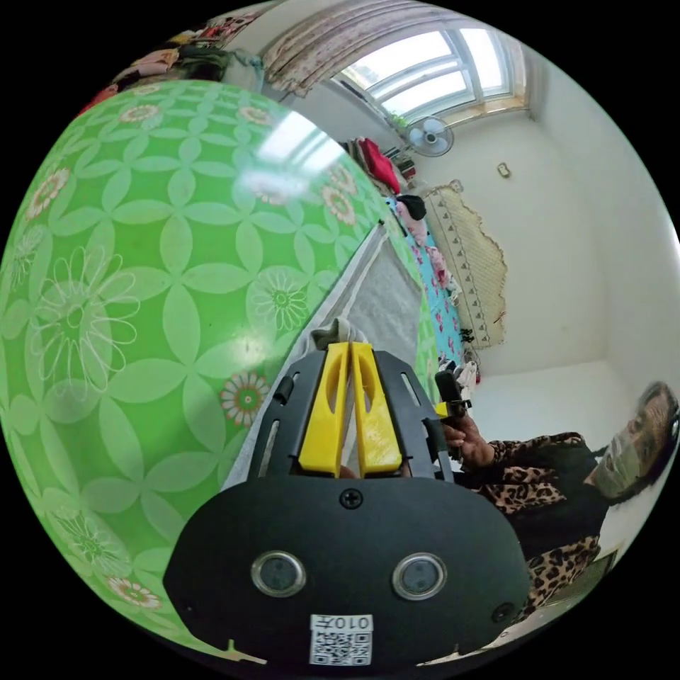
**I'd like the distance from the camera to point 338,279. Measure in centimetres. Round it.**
36 centimetres

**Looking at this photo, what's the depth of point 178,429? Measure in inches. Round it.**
6 inches

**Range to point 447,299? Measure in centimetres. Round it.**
254 centimetres

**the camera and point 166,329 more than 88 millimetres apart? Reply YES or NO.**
YES

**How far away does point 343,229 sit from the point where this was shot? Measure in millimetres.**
398 millimetres

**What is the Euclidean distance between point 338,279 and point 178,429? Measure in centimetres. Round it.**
34 centimetres

